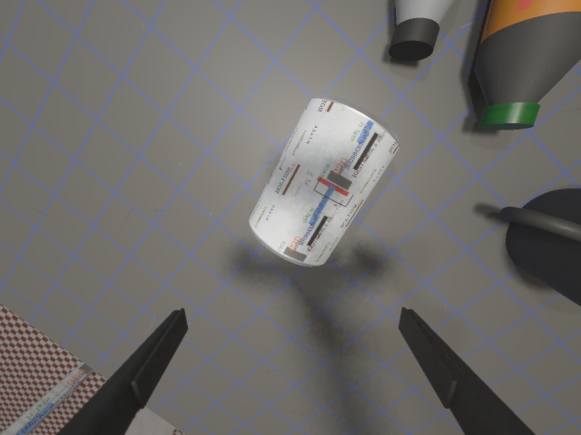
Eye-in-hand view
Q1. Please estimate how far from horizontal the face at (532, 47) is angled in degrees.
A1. 42 degrees

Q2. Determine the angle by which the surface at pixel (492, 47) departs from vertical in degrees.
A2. 11 degrees

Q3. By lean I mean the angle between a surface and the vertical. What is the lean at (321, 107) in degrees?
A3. 47 degrees

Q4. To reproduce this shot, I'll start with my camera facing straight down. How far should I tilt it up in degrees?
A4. 15 degrees

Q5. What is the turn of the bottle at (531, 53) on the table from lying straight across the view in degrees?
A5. 85 degrees

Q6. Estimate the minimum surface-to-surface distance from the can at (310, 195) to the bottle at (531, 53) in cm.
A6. 7 cm

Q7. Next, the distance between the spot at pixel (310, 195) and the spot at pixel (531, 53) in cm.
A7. 16 cm

